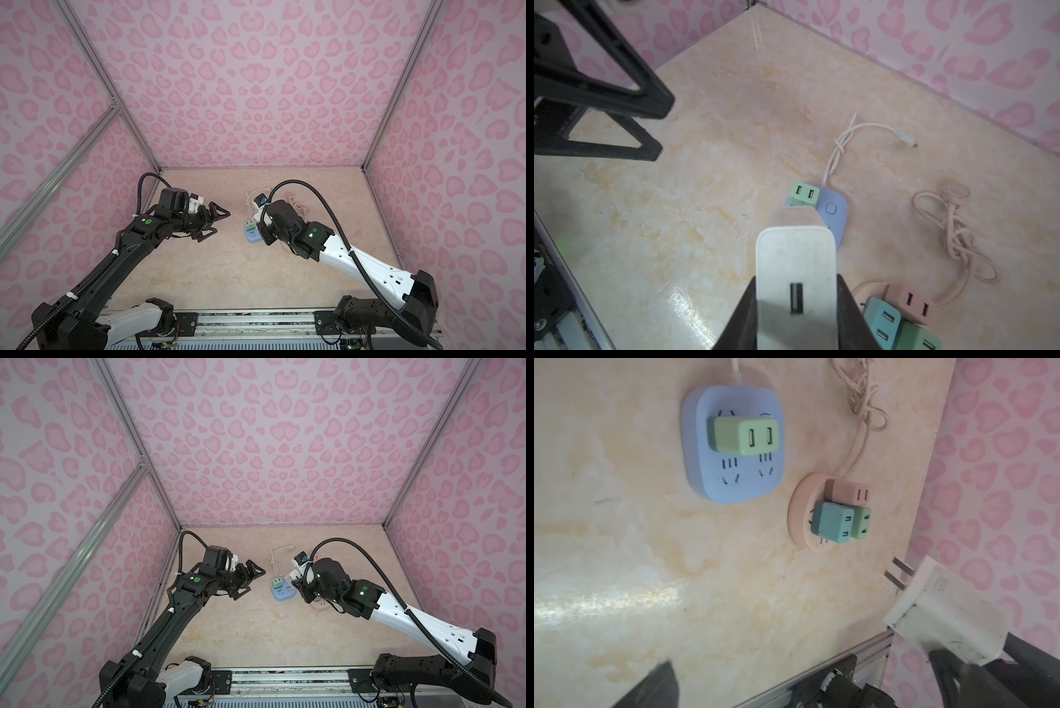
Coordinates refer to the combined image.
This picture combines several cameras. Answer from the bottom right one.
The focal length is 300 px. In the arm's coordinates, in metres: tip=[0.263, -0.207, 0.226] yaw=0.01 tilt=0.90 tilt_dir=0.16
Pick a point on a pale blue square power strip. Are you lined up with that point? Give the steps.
Pale blue square power strip: pixel (704, 465)
Where the gripper would land if lowered vertically: (580, 518)
Error right in the picture ≈ 0.084 m
Error up in the picture ≈ 0.027 m
Picture right, in the arm's axes = (cos(yaw), sin(yaw)) = (cos(0.01), sin(0.01)) = (1.000, 0.010)
Picture up, in the arm's axes = (-sin(yaw), cos(yaw)) = (-0.010, 1.000)
Move = error right * picture right + error up * picture up = 0.084 * (1.000, 0.010) + 0.027 * (-0.010, 1.000) = (0.084, 0.028) m
New position = tip + move = (0.263, -0.207) + (0.084, 0.028) = (0.347, -0.179) m
Length of the move = sqrt(0.084^2 + 0.028^2) = 0.089 m
Lined up (within 0.02 m)? 0.089 >= 0.02, so no
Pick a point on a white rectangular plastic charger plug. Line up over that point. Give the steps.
White rectangular plastic charger plug: pixel (945, 614)
Where the gripper would land if lowered vertically: (580, 518)
Error right in the picture ≈ 0.100 m
Error up in the picture ≈ -0.028 m
Picture right, in the arm's axes = (cos(yaw), sin(yaw)) = (cos(0.01), sin(0.01)) = (1.000, 0.010)
Picture up, in the arm's axes = (-sin(yaw), cos(yaw)) = (-0.010, 1.000)
Move = error right * picture right + error up * picture up = 0.100 * (1.000, 0.010) + (-0.028) * (-0.010, 1.000) = (0.100, -0.027) m
New position = tip + move = (0.263, -0.207) + (0.100, -0.027) = (0.363, -0.234) m
Length of the move = sqrt(0.100^2 + (-0.027)^2) = 0.104 m
Lined up to begin with (within 0.02 m)? 0.104 >= 0.02, so no
